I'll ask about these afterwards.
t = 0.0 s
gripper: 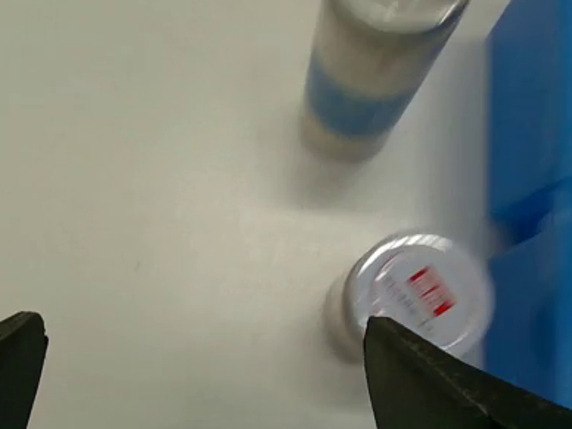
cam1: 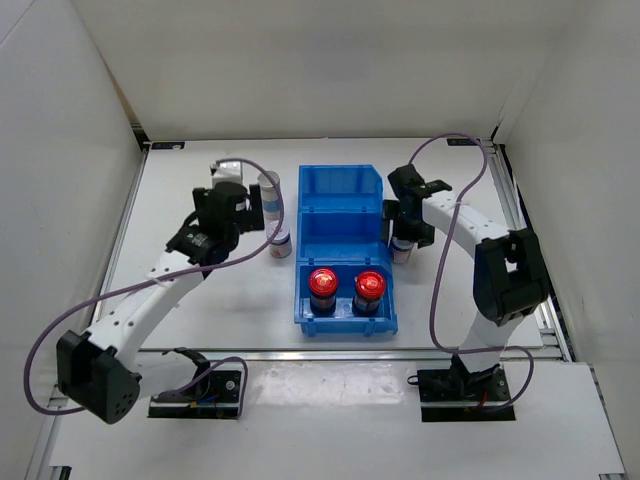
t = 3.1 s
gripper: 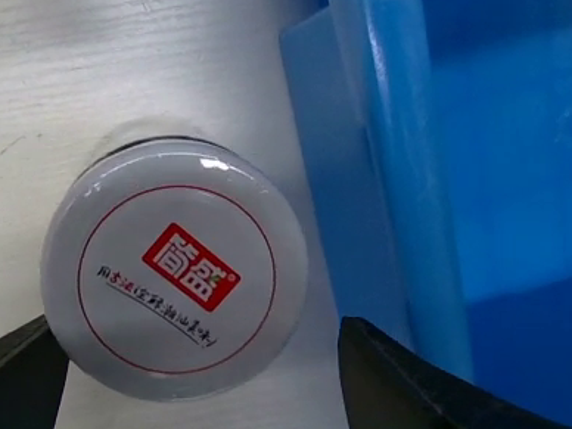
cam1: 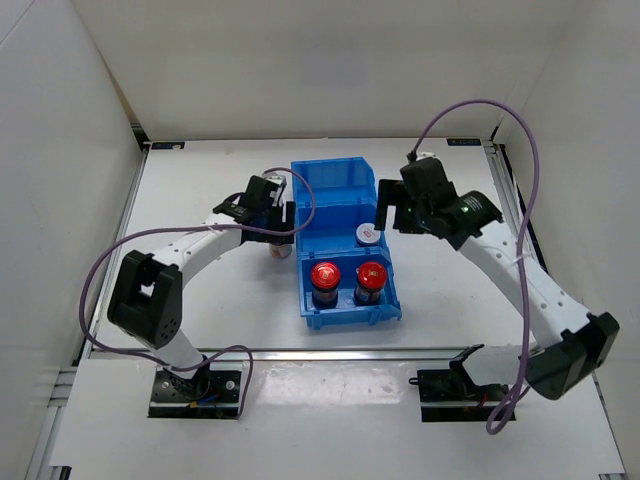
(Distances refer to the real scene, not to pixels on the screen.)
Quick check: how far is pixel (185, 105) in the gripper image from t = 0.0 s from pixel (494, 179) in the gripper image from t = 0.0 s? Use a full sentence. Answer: Pixel (185, 105) in the gripper image from t = 0.0 s and pixel (494, 179) in the gripper image from t = 0.0 s are 19.9 centimeters apart.
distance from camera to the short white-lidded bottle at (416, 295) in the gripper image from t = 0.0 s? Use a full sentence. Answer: Relative to the camera, the short white-lidded bottle at (416, 295) in the gripper image from t = 0.0 s sits at a depth of 26.5 centimeters.
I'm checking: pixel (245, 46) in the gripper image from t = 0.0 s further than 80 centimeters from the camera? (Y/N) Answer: N
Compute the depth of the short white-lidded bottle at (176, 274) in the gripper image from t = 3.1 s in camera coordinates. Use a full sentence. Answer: The short white-lidded bottle at (176, 274) in the gripper image from t = 3.1 s has a depth from the camera of 12.6 centimeters.
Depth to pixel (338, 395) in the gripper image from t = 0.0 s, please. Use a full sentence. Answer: Pixel (338, 395) in the gripper image from t = 0.0 s appears at a camera distance of 34.3 centimeters.
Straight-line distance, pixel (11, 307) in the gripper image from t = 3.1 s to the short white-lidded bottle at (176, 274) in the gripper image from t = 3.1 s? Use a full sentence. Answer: A string stretched from pixel (11, 307) in the gripper image from t = 3.1 s to the short white-lidded bottle at (176, 274) in the gripper image from t = 3.1 s would measure 11.8 centimeters.
